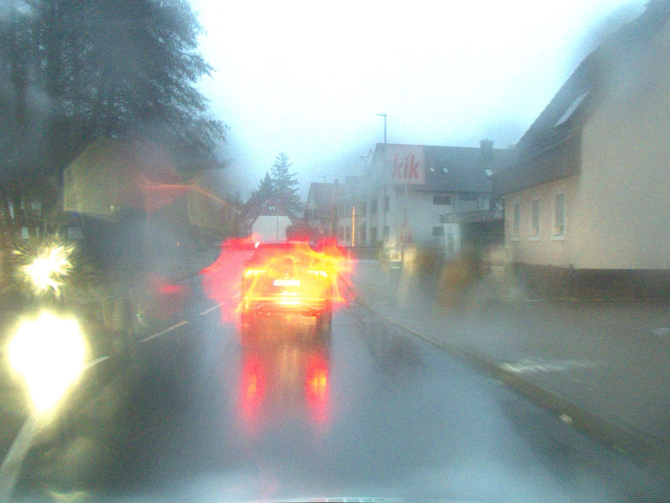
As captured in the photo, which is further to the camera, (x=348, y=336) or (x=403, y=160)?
(x=403, y=160)

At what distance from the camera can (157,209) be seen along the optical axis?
42.1 m

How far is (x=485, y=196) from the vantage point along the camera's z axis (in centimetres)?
6593

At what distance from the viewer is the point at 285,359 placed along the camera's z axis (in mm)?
12391

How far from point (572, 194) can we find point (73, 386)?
1604 cm

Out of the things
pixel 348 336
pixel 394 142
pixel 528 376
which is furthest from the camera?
pixel 394 142

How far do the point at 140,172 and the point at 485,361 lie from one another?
18.9 metres

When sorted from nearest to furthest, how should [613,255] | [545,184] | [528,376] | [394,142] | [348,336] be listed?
[528,376]
[348,336]
[613,255]
[545,184]
[394,142]

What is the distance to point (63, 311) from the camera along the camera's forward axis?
56.3 feet

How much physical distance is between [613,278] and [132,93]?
1703 cm

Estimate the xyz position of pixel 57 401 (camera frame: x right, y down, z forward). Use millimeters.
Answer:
(-2814, 1443, 6816)

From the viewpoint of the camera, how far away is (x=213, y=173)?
90.6 ft

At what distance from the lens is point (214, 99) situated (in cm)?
2911

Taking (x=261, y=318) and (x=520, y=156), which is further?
(x=520, y=156)

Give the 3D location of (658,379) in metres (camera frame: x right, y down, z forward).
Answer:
(3.43, 1.29, 7.22)

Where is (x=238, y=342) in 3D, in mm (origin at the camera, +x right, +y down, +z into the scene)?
(-1733, 1567, 12171)

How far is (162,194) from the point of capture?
35316 mm

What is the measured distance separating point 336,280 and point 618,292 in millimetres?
10355

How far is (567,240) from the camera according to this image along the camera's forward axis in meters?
20.1

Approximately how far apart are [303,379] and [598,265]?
10.5 m

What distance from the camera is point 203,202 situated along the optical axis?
117 feet

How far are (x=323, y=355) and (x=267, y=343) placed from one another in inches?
41.4

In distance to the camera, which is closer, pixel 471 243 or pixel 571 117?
pixel 571 117
